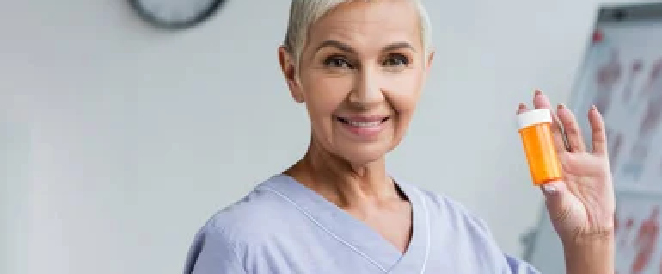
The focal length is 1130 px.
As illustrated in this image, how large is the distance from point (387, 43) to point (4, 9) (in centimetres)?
265

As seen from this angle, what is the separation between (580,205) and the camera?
1101 millimetres

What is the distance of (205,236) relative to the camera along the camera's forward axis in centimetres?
111

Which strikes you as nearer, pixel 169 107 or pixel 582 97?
pixel 582 97

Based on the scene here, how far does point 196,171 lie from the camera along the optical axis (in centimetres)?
329

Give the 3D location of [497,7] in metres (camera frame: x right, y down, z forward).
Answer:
(0.41, -0.32, 2.84)

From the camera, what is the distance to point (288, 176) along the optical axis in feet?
3.91

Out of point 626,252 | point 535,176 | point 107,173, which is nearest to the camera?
point 535,176

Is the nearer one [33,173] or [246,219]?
[246,219]

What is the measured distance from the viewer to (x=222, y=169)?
128 inches

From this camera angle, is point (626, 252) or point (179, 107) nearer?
point (626, 252)

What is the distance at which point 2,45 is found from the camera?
138 inches

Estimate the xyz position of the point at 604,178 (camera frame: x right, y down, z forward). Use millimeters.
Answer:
(263, 40, 1110)

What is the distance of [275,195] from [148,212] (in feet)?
7.46

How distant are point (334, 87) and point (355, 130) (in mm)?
48

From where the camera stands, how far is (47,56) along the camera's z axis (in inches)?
136

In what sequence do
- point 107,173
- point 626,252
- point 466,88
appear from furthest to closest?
1. point 107,173
2. point 466,88
3. point 626,252

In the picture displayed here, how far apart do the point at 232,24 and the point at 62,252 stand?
36.6 inches

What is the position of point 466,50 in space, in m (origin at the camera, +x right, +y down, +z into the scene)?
(0.34, -0.22, 2.89)

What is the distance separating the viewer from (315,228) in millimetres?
1142

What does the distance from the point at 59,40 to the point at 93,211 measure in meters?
0.53

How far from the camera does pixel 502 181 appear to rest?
9.33 feet

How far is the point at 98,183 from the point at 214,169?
41 centimetres
